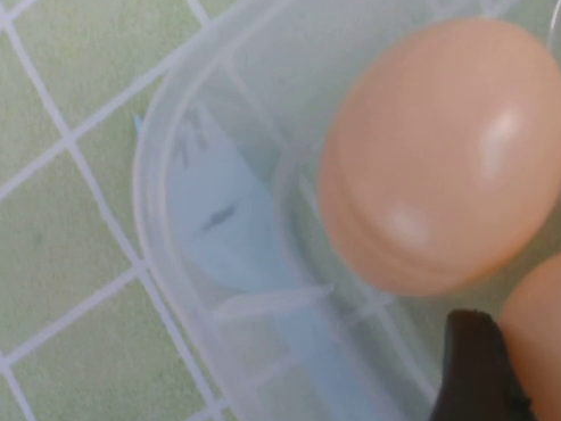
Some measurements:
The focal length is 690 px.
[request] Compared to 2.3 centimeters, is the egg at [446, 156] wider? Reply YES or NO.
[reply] YES
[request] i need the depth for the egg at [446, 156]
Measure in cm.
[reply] Its depth is about 11.8 centimeters.
